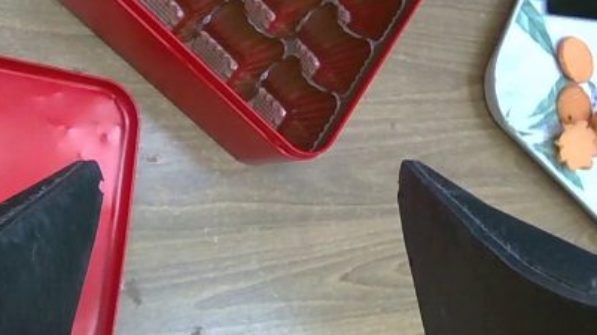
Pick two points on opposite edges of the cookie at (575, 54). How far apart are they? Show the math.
True span ~ 3.9 cm
Endpoints: (575, 37), (575, 81)
Span in pixels = 81 - 37 = 44 px
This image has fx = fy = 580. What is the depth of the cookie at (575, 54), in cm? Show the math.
Depth = focal length * true span / span in pixels = 580 * 3.9 / 44 = 51.4 cm
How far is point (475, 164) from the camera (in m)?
0.442
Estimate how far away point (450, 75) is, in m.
0.443
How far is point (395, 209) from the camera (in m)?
0.397
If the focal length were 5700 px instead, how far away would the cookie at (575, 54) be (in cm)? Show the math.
Depth = focal length * true span / span in pixels = 5700 * 3.9 / 44 = 505.2 cm
